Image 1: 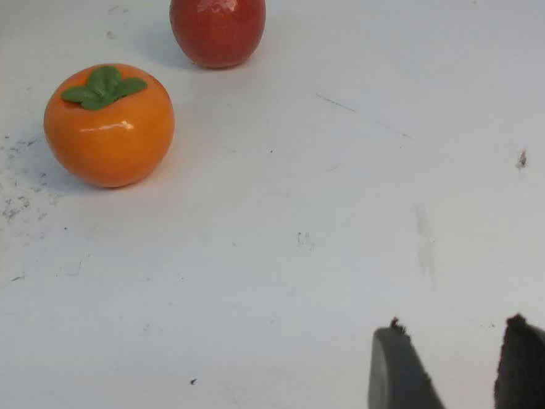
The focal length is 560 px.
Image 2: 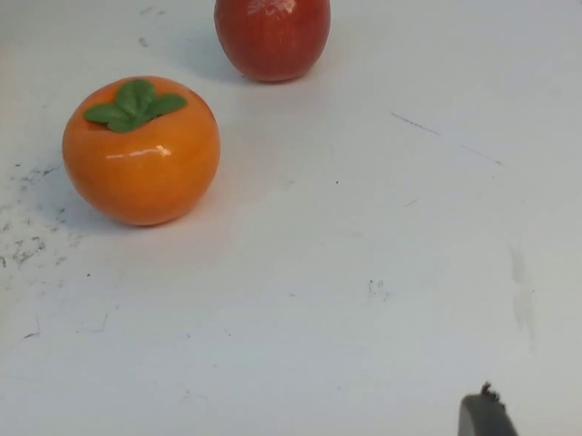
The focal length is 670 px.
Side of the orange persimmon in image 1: left.
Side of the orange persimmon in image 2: left.
